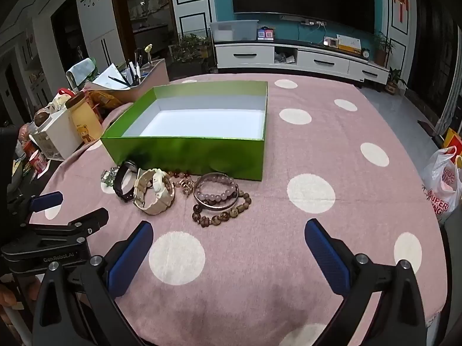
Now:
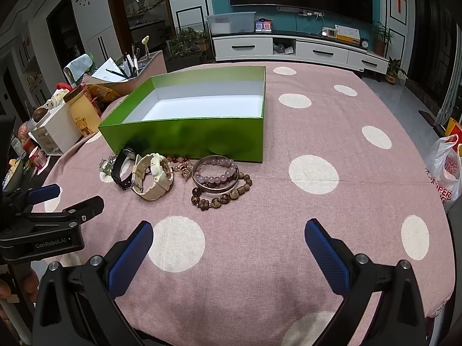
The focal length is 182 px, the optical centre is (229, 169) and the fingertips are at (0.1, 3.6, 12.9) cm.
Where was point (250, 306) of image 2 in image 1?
[247, 318]
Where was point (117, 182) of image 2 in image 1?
[118, 194]
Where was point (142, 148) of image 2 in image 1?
[144, 161]
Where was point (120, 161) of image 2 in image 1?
[121, 172]
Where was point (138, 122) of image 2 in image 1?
[140, 137]
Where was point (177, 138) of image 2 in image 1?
[179, 153]
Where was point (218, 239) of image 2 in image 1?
[218, 254]
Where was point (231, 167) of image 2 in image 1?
[232, 185]
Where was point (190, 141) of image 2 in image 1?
[192, 157]
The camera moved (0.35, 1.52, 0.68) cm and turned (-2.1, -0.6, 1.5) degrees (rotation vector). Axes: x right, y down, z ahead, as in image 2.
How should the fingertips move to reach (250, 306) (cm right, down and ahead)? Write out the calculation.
Same point in image 1: (247, 318)
Lens distortion: too large to triangulate
Depth: about 13.7 cm
Right of the camera: about 2.0 cm
Down from the camera: about 13.2 cm
From the fingertips = (right, down, depth) - fingertips = (2.0, 13.2, 13.7) - (0.1, 3.6, 12.9) = (1.9, 9.6, 0.8) cm
Between the fingers? no
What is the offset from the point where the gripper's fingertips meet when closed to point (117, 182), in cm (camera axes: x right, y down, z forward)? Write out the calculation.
Same point in image 1: (118, 194)
Lens distortion: too large to triangulate
Depth: about 24.4 cm
Right of the camera: about -17.5 cm
Down from the camera: about 2.0 cm
From the fingertips = (right, down, depth) - fingertips = (-17.5, 2.0, 24.4) - (0.1, 3.6, 12.9) = (-17.6, -1.6, 11.5) cm
Between the fingers? no
